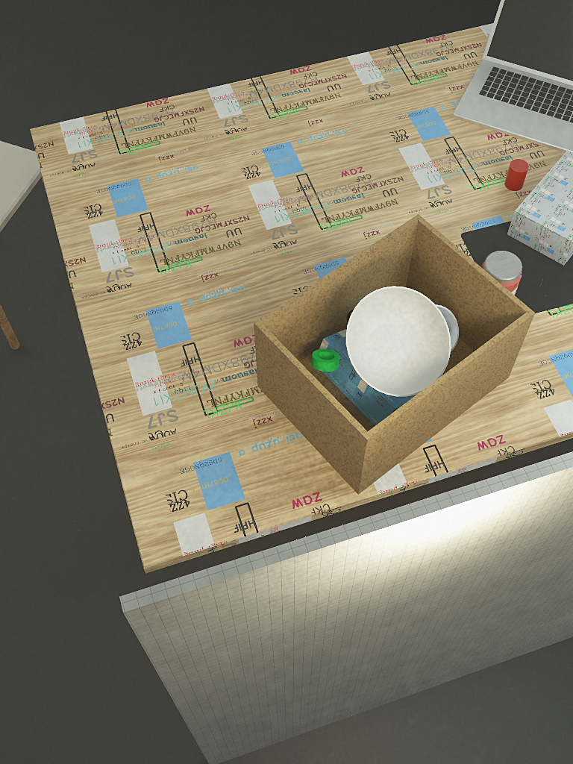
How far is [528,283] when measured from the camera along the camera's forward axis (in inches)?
73.14

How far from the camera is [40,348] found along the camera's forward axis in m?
2.784

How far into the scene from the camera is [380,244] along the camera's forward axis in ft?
5.356

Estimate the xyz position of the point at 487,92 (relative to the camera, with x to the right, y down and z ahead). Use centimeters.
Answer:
(49.5, -71.4, 215.0)

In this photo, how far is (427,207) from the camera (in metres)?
1.971

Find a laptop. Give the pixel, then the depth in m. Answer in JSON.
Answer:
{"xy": [526, 74], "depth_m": 2.181}

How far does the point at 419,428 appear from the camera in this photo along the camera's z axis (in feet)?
5.165

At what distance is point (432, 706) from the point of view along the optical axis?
221.6 cm

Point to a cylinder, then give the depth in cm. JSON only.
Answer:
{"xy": [516, 174], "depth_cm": 195.4}

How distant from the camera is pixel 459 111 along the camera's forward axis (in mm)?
2115

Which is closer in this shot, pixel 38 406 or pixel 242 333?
pixel 242 333

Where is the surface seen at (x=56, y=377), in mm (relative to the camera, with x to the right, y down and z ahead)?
(-719, -15, 2728)

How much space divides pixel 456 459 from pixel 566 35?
115.5 cm

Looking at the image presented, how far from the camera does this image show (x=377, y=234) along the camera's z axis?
6.335 ft

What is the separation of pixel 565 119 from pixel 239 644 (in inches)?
58.62

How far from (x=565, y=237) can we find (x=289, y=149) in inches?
26.57

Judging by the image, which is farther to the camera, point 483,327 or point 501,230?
point 501,230

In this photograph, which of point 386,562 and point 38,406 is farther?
point 38,406

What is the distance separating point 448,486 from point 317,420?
1079 mm
